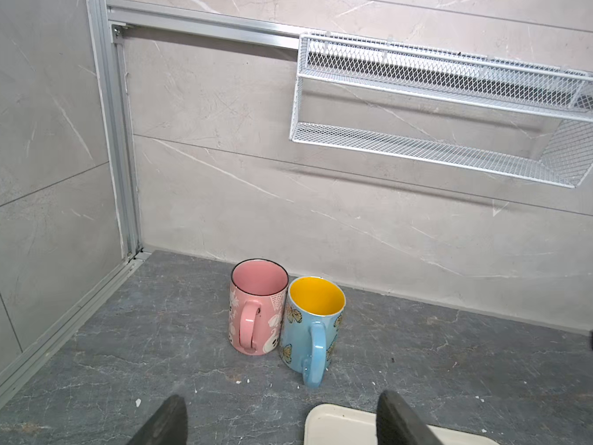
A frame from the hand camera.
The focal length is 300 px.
To nudge the blue butterfly mug located at (313, 296) with the gripper, which way should the gripper head, right or left, from the camera's view?
A: right B: left
Answer:
A
From the camera's view, which side of the gripper is the blue butterfly mug located at (313, 296) not on, right or left?
A: left B: right
Answer:
A
